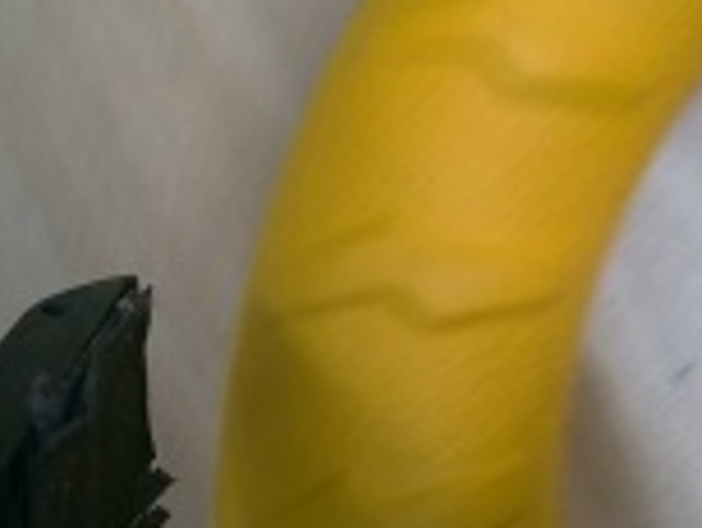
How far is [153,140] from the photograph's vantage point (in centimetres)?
15.2

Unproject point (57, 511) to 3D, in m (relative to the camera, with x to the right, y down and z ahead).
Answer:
(-0.021, 0.018, 0.072)

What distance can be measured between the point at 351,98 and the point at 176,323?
0.052 metres

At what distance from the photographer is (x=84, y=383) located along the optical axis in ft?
0.264

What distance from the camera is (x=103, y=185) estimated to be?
0.152m

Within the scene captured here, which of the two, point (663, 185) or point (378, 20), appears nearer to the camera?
point (378, 20)

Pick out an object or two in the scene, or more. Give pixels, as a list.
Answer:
- yellow ring [456, 309]

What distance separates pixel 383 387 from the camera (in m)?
0.105

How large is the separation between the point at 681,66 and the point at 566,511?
0.064 meters

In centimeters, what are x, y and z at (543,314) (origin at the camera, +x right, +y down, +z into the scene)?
(2.1, 0.6, 11.0)

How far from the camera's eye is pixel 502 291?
10.7 centimetres

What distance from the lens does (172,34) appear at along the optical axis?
153 millimetres

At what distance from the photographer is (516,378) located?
108 mm

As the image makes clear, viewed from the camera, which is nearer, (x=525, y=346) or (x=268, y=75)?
(x=525, y=346)

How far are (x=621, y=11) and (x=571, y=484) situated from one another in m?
0.067

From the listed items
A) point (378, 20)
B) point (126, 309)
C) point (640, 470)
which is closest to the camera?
point (126, 309)

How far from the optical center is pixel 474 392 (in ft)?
0.348

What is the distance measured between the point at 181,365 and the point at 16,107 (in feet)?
0.156
